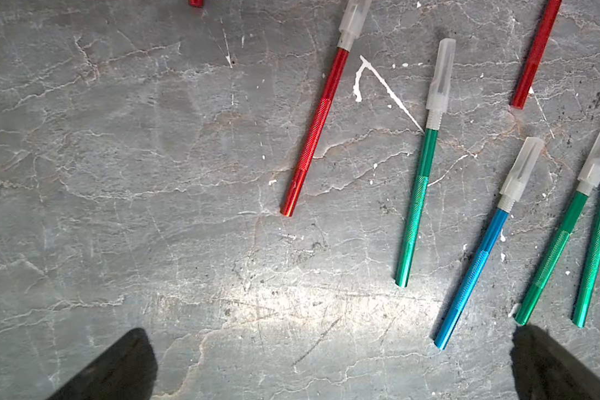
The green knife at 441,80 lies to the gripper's right.
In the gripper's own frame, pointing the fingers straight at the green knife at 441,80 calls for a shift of 2.5 inches right and 0.8 inches up.
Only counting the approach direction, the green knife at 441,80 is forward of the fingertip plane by 5.9 inches.
